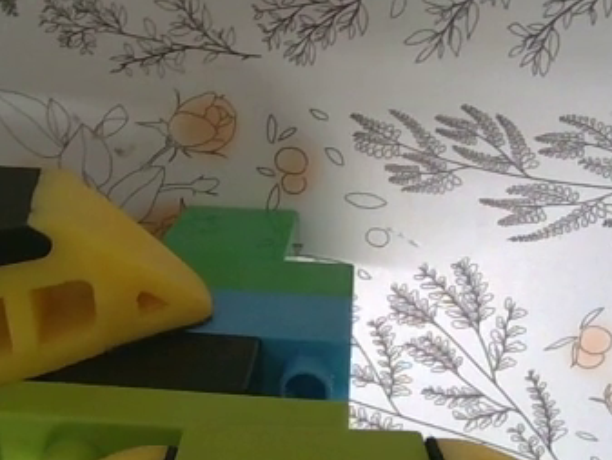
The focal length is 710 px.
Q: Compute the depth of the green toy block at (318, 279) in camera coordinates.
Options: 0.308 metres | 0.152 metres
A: 0.152 metres
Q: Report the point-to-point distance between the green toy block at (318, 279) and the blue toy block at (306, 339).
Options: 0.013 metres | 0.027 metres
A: 0.027 metres
